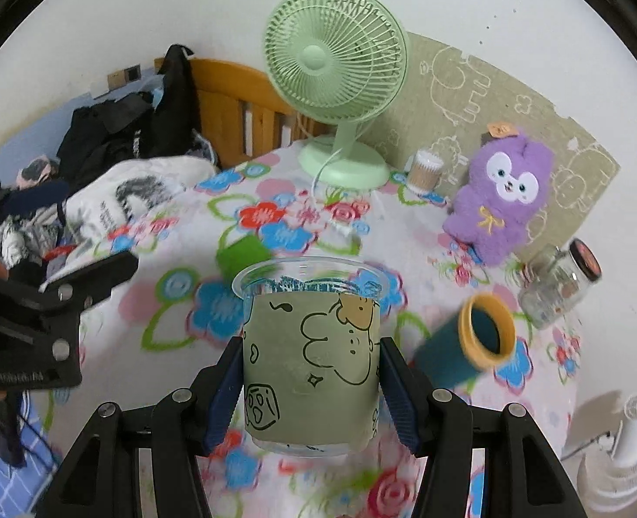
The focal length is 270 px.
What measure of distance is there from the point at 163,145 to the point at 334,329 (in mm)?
936

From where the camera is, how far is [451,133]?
409 millimetres

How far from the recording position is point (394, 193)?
46.3 centimetres

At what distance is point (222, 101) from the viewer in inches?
27.96

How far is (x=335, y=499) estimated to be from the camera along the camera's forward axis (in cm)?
16.4

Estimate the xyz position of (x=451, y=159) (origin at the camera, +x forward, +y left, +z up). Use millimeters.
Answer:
(436, -249, 189)

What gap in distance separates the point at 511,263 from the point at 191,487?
0.53 meters

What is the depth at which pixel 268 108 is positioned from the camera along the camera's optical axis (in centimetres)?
61.2

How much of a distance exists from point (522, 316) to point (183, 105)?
1.05 meters

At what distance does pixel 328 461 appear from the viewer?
0.19 metres

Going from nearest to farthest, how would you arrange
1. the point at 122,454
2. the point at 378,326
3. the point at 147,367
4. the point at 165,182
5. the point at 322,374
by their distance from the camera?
1. the point at 122,454
2. the point at 322,374
3. the point at 378,326
4. the point at 147,367
5. the point at 165,182

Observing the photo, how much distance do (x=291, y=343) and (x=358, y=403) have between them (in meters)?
0.03

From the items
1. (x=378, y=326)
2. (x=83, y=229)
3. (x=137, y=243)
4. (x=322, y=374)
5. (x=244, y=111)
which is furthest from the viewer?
(x=244, y=111)

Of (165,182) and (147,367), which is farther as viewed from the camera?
(165,182)

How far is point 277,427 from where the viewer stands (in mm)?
80

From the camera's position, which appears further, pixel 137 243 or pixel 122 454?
pixel 137 243

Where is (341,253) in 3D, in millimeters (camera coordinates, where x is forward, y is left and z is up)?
(350, -30, 7)

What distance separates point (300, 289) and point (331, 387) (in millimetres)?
38

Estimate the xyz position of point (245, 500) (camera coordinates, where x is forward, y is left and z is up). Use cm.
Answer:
(15.2, 6.2, -20.5)

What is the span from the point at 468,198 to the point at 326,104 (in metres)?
0.25

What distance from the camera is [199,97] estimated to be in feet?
2.50

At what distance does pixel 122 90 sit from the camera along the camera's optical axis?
752 mm

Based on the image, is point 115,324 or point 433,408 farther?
point 115,324
